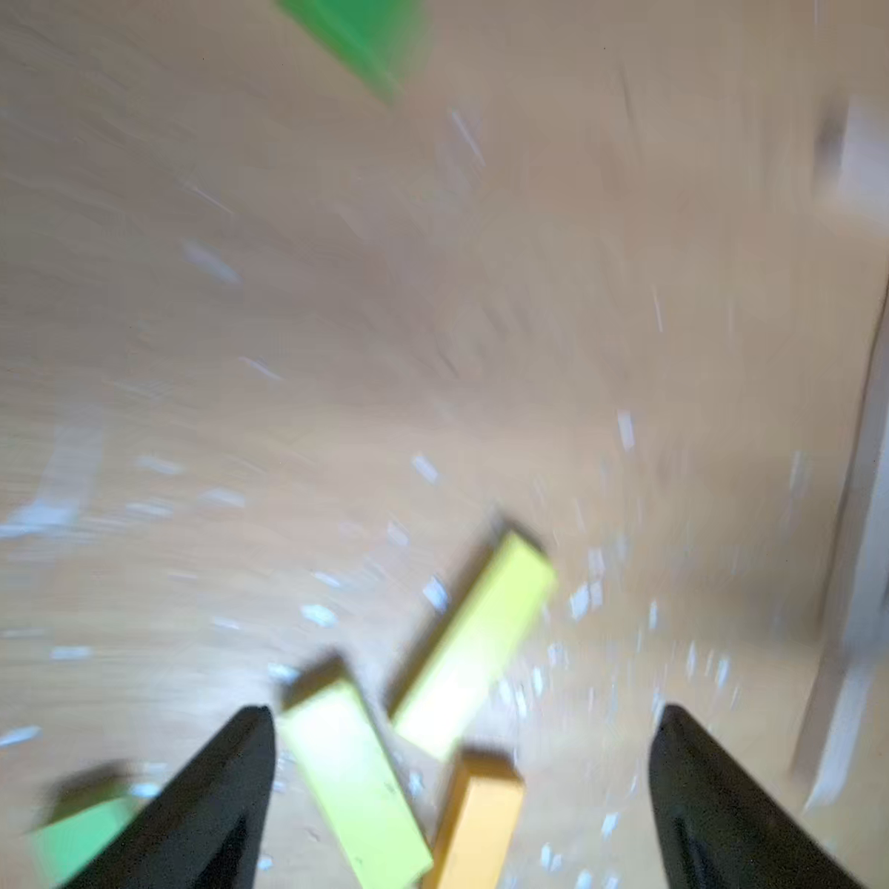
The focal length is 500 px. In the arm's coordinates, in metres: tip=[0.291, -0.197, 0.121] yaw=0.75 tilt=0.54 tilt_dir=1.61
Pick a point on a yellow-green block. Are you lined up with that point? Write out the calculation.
Yellow-green block: pixel (431, 714)
Going straight down, the gripper lands at: (349, 564)
Offset right in the image: about 0.030 m
Offset up in the image: about -0.059 m
Image right, in the arm's axes = (cos(yaw), sin(yaw)) = (cos(0.75), sin(0.75)) = (0.732, 0.682)
Image up, in the arm's axes = (-sin(yaw), cos(yaw)) = (-0.682, 0.732)
Move = offset right * image right + offset up * image up = 0.030 * (0.732, 0.682) + (-0.059) * (-0.682, 0.732) = (0.062, -0.023) m
Target = tip + move = (0.291, -0.197) + (0.062, -0.023) = (0.353, -0.220) m
Length of the move = sqrt(0.062^2 + (-0.023)^2) = 0.066 m
Lined up (within 0.02 m)? 0.066 >= 0.02, so no
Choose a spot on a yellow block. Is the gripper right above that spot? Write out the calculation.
Yellow block: pixel (486, 794)
Going straight down, the gripper lands at: (349, 564)
Offset right in the image: about 0.053 m
Offset up in the image: about -0.096 m
Image right, in the arm's axes = (cos(yaw), sin(yaw)) = (cos(0.75), sin(0.75)) = (0.732, 0.682)
Image up, in the arm's axes = (-sin(yaw), cos(yaw)) = (-0.682, 0.732)
Move = offset right * image right + offset up * image up = 0.053 * (0.732, 0.682) + (-0.096) * (-0.682, 0.732) = (0.104, -0.034) m
Target = tip + move = (0.291, -0.197) + (0.104, -0.034) = (0.395, -0.231) m
Length of the move = sqrt(0.104^2 + (-0.034)^2) = 0.109 m
Lined up (within 0.02 m)? 0.109 >= 0.02, so no
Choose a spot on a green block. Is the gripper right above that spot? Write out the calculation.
Green block: pixel (367, 32)
Going straight down, the gripper lands at: (349, 564)
Offset right in the image: about 0.009 m
Offset up in the image: about 0.187 m
Image right, in the arm's axes = (cos(yaw), sin(yaw)) = (cos(0.75), sin(0.75)) = (0.732, 0.682)
Image up, in the arm's axes = (-sin(yaw), cos(yaw)) = (-0.682, 0.732)
Move = offset right * image right + offset up * image up = 0.009 * (0.732, 0.682) + 0.187 * (-0.682, 0.732) = (-0.121, 0.143) m
Target = tip + move = (0.291, -0.197) + (-0.121, 0.143) = (0.170, -0.054) m
Length of the move = sqrt((-0.121)^2 + 0.143^2) = 0.187 m
Lined up (within 0.02 m)? 0.187 >= 0.02, so no
